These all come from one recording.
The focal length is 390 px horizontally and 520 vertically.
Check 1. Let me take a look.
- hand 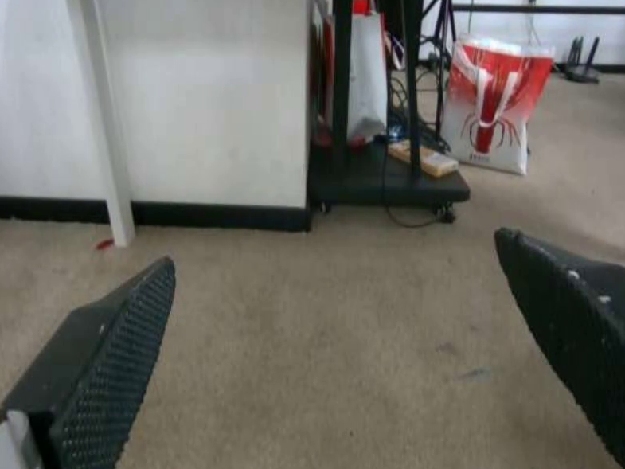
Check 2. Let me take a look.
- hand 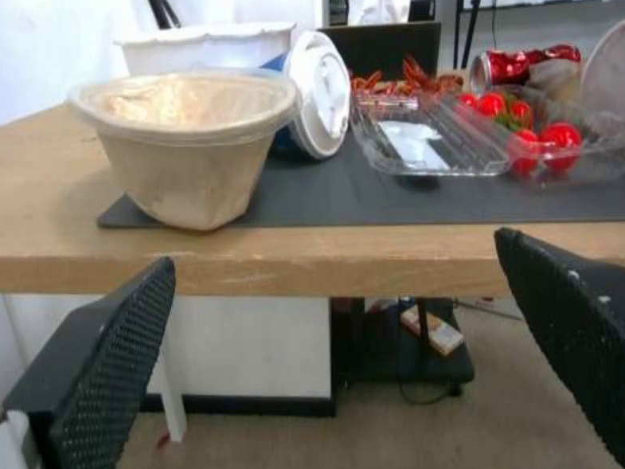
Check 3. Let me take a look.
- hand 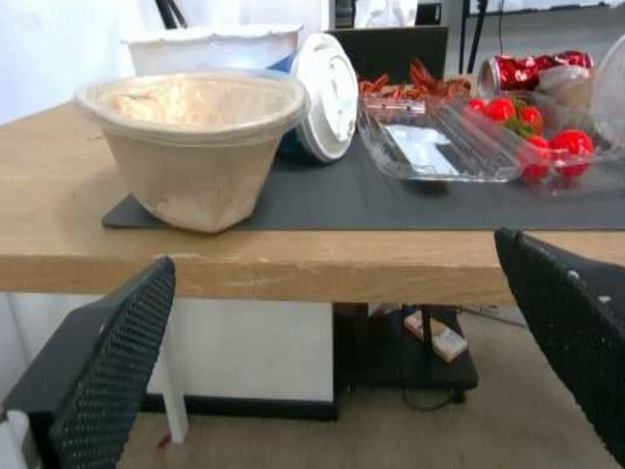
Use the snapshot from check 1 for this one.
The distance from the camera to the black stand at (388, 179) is 0.994 metres.
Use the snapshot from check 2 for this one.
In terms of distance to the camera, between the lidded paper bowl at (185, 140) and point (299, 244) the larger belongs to point (299, 244).
